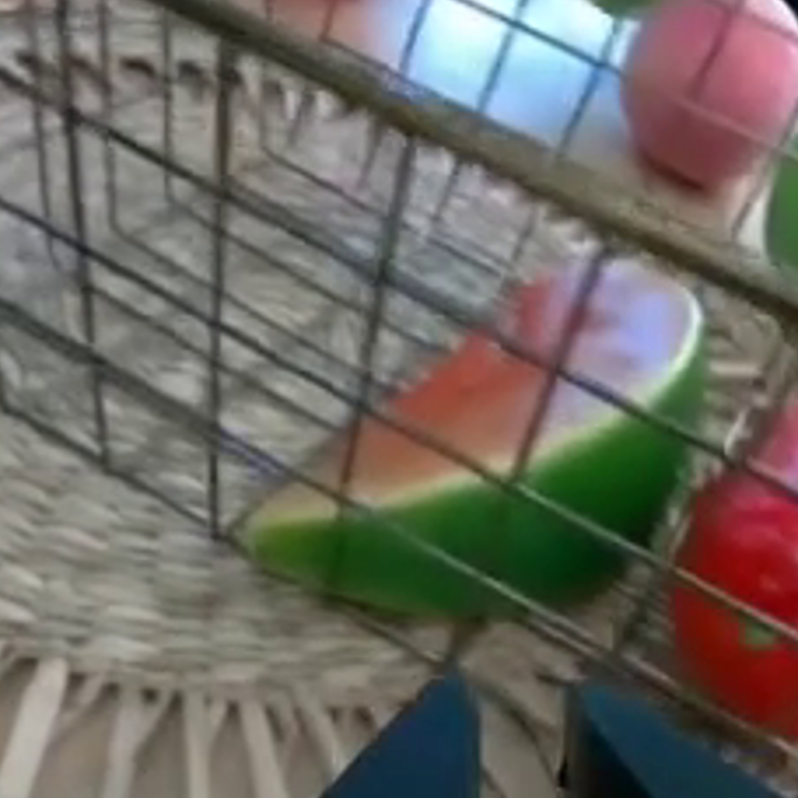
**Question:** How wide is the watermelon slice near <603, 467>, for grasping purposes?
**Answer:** Around 68 mm

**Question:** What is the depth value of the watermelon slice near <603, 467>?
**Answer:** Around 252 mm

